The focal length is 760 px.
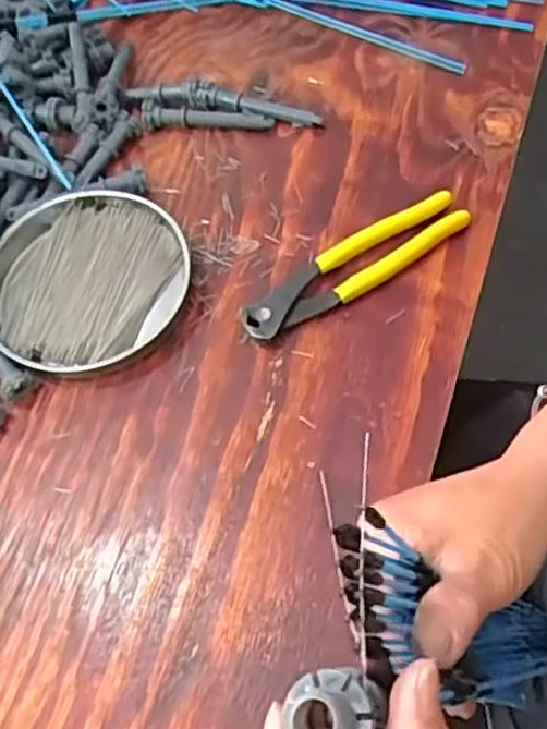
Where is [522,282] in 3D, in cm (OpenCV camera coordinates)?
(43.6, -14.3, 128.4)

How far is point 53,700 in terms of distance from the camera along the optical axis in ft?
1.365

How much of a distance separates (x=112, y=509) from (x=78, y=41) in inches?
14.06

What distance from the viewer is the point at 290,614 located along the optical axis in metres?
0.415

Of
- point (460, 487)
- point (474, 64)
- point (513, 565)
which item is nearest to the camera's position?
point (513, 565)

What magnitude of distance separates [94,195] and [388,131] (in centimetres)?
21.7

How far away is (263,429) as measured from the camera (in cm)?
46.7

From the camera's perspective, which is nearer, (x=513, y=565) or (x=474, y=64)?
(x=513, y=565)

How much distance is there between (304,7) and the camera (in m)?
0.610

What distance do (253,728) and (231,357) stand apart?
211mm

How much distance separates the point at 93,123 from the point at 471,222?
0.283 m

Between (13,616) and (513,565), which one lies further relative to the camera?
(13,616)

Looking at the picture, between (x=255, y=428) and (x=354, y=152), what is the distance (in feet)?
0.726

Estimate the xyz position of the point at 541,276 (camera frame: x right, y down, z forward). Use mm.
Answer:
(472, -156, 1291)

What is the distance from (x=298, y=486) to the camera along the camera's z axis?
445 millimetres

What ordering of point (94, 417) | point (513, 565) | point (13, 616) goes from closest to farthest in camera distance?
point (513, 565) < point (13, 616) < point (94, 417)

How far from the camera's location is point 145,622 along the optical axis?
0.427 meters

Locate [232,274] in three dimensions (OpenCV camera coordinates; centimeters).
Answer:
(-2.6, -6.2, 51.9)

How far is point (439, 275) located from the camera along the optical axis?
49.7 cm

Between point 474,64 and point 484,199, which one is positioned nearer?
point 484,199

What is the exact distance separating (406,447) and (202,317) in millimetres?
160

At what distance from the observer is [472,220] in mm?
505

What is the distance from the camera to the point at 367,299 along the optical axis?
488 millimetres
